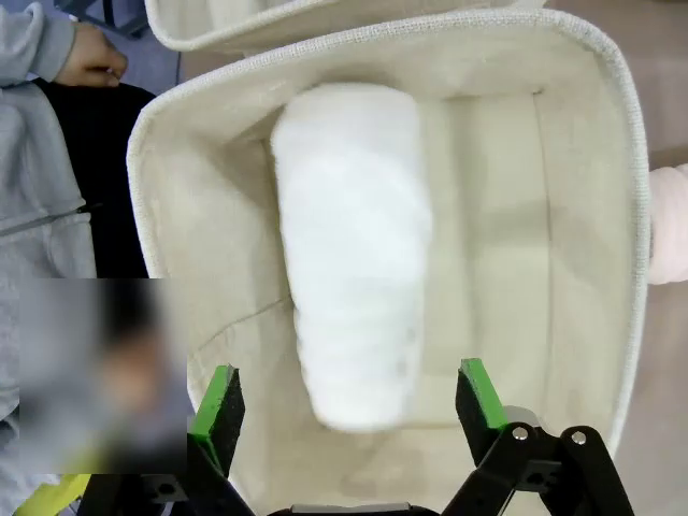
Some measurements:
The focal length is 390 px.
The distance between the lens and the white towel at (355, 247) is 21.4 centimetres.
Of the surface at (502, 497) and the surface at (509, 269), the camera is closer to the surface at (502, 497).
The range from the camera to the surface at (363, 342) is 22.8 centimetres.
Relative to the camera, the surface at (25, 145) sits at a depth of 28.2 centimetres.
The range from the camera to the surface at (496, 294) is 27.0 centimetres.
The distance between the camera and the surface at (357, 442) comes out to 31.2 centimetres.
